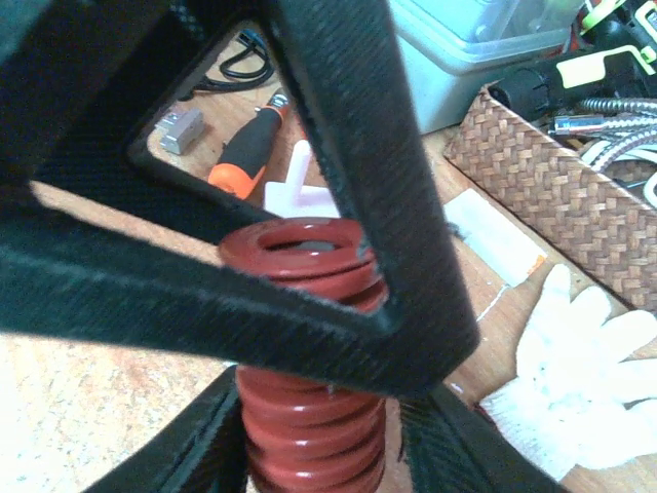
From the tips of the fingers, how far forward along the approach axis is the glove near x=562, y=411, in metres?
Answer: 0.128 m.
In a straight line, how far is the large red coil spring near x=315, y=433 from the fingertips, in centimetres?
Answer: 2.6 cm.
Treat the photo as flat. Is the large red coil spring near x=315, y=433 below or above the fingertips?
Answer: Below.
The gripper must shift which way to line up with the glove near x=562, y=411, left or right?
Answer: Right.
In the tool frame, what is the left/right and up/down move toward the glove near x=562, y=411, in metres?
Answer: Right: 0.164 m / down: 0.158 m.
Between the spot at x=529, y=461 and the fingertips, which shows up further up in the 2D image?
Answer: The fingertips.
